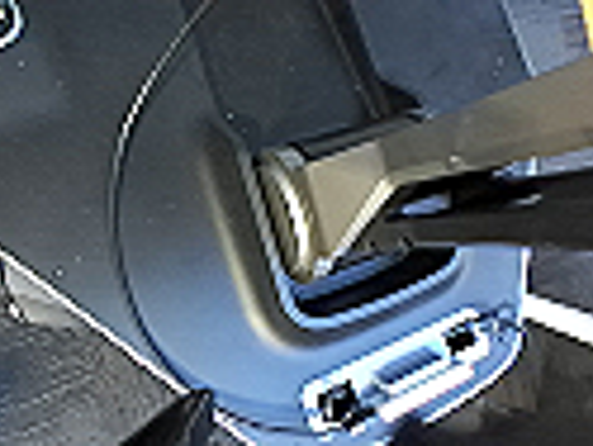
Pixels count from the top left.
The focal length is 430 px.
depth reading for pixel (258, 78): 47.9 centimetres
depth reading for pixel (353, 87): 51.9 centimetres
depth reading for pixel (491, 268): 51.4 centimetres
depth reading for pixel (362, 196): 28.7 centimetres
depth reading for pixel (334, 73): 51.5 centimetres
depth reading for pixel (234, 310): 39.4 centimetres
